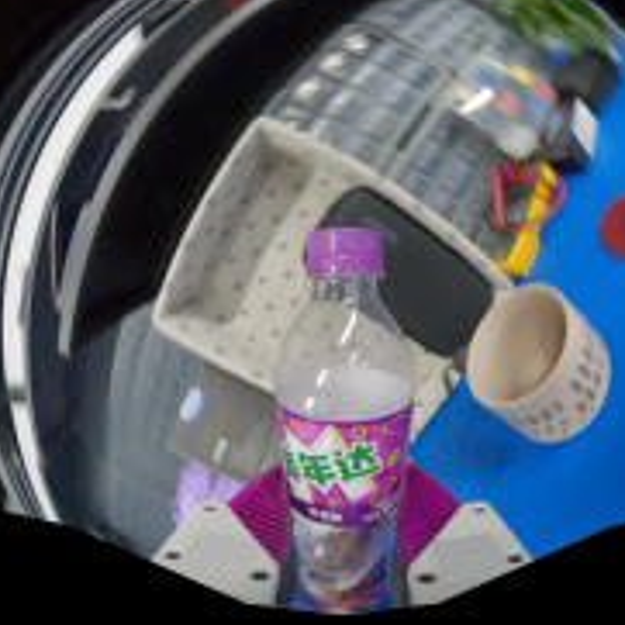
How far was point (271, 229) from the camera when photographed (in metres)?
0.353

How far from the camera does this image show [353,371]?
9.4 centimetres

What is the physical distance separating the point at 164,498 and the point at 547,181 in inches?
44.13

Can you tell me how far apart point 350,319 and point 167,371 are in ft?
1.968

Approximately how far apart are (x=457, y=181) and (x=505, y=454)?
351 mm

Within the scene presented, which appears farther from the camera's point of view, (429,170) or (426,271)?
(429,170)

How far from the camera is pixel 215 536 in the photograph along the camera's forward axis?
0.240 ft

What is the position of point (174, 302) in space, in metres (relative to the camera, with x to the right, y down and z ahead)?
(-0.156, -0.014, 0.316)

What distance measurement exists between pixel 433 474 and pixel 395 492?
0.228 meters

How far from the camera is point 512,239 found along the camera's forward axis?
0.287 metres

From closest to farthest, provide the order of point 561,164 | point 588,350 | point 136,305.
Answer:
point 588,350 → point 561,164 → point 136,305

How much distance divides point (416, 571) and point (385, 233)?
0.902ft

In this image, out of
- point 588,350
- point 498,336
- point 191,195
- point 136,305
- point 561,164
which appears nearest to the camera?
point 588,350

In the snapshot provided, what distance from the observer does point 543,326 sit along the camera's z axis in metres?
0.179

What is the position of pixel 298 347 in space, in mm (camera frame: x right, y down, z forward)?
(-5, 12, 104)

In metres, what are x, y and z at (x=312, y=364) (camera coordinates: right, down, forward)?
(0.000, 0.017, 0.097)

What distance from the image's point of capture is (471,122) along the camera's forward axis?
11.86 inches

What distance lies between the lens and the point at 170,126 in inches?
10.08

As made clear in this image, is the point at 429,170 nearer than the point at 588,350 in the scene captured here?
No

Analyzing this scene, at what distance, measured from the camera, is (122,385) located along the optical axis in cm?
59.5

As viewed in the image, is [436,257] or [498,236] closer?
[436,257]

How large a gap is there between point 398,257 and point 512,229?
0.152 m

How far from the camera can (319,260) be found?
10.5cm
